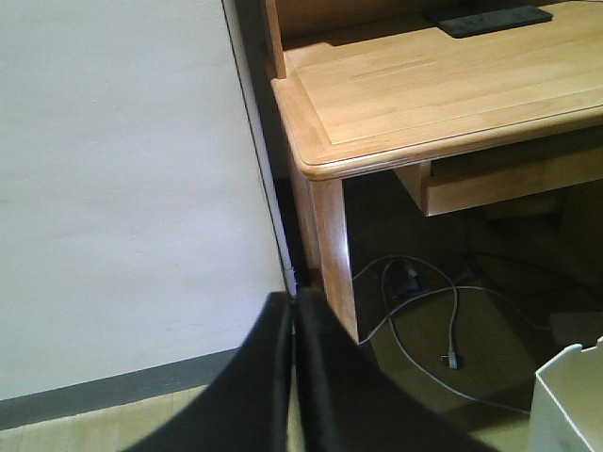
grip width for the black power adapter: 10 cm.
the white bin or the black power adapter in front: The white bin.
